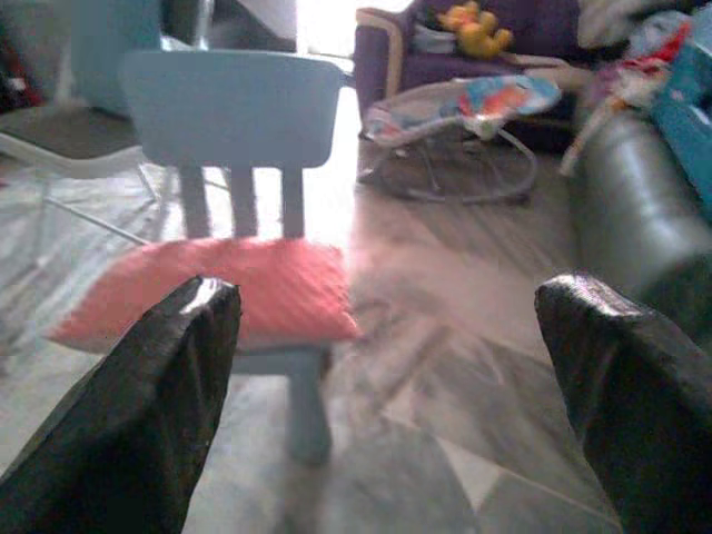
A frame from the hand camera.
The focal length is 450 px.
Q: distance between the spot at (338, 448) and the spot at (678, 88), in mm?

~1021 mm

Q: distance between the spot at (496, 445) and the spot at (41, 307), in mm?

~1075 mm

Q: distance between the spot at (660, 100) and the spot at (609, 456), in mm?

~1236 mm

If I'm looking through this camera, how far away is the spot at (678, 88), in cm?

~96 cm

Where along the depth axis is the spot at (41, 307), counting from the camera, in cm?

~109 cm

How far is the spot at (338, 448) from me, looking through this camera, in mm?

~849 mm

